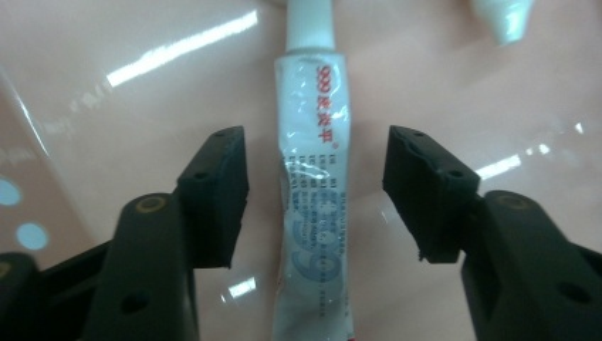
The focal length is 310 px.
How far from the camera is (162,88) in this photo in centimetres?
10.8

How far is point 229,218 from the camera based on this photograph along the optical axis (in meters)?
0.078

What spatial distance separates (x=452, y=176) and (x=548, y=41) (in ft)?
0.249

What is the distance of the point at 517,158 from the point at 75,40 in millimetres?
161

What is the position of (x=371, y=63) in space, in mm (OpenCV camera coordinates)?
(24, -37, 106)

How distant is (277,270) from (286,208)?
0.043 meters

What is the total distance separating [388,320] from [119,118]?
0.126 meters

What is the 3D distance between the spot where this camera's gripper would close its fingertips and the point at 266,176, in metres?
0.020

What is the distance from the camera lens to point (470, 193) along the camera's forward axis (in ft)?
0.232

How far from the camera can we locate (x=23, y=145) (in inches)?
4.04

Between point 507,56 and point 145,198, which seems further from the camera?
point 507,56

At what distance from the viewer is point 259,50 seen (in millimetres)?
106

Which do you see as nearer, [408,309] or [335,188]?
[335,188]

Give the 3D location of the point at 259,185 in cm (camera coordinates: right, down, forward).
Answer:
(-1.6, 0.5, 11.4)

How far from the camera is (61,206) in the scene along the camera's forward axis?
0.348ft

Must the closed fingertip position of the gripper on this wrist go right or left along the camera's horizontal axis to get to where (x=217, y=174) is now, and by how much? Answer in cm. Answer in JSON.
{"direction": "left", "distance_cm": 2.4}

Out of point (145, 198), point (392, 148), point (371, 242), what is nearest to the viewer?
point (145, 198)

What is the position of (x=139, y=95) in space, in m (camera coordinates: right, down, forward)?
(-0.057, -0.027, 0.109)

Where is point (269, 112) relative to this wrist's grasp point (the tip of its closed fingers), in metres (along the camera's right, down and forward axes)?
(-0.016, -0.016, 0.002)

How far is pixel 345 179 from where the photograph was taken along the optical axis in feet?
0.280

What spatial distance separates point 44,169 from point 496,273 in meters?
0.137

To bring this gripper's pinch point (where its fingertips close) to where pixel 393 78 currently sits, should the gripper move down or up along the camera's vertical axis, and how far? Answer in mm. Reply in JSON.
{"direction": "up", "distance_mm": 27}

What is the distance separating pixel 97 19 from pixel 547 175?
0.552ft

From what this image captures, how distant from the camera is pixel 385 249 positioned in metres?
0.116

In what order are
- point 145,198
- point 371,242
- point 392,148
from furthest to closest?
point 371,242 > point 392,148 > point 145,198

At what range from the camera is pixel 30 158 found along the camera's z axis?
10.3 cm

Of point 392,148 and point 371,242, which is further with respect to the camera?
point 371,242
